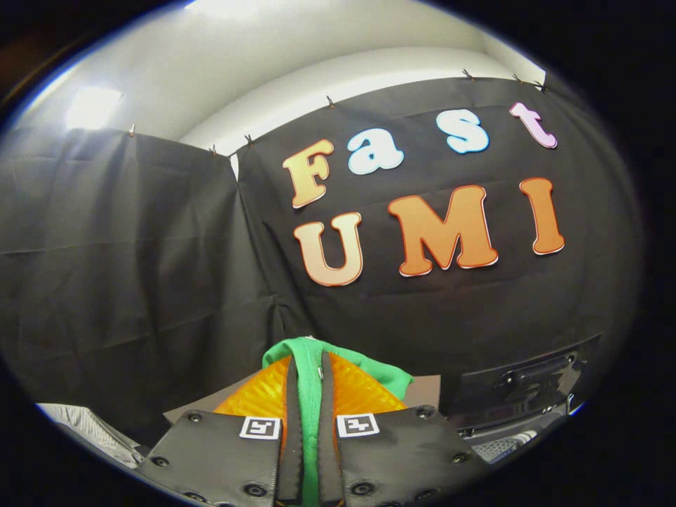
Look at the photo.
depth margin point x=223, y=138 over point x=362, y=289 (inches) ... 14.5
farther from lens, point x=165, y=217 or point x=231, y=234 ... point x=231, y=234
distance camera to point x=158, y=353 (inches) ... 19.6
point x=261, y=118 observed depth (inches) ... 44.7
